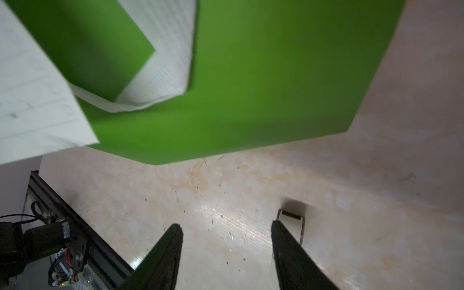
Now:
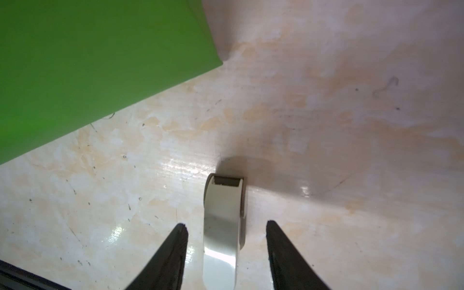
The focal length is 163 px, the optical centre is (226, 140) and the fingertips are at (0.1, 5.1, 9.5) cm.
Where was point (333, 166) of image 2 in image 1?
[371, 225]
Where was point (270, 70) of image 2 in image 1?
[326, 153]
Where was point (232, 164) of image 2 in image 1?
[293, 206]
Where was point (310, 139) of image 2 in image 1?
[353, 201]
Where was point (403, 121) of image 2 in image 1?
[423, 204]
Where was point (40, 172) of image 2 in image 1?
[160, 182]
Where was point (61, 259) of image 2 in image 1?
[147, 250]
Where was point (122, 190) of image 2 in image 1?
[211, 207]
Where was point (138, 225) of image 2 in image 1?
[214, 236]
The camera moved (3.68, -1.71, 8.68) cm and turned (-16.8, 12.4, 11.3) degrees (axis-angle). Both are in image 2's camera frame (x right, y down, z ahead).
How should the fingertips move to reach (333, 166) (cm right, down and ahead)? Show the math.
Same point in image 1: (371, 225)
Lens distortion: small, but non-square pixels can throw off triangulation
Estimated depth ≈ 11.0 cm
Right of the camera ≈ 7.3 cm
Down from the camera ≈ 1.6 cm
Offset = (right, down, depth) − fingertips = (7.3, 1.6, 11.0) − (0.1, 5.1, 9.5) = (7.2, -3.5, 1.5) cm
Between the fingers? no
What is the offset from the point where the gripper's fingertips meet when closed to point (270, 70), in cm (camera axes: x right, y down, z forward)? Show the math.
Same point in image 1: (326, 153)
Lens distortion: small, but non-square pixels can throw off triangulation
Estimated depth ≈ 10.6 cm
Right of the camera ≈ 2.8 cm
Down from the camera ≈ -4.3 cm
Offset = (right, down, depth) − fingertips = (2.8, -4.3, 10.6) − (0.1, 5.1, 9.5) = (2.7, -9.4, 1.1) cm
Between the fingers? no
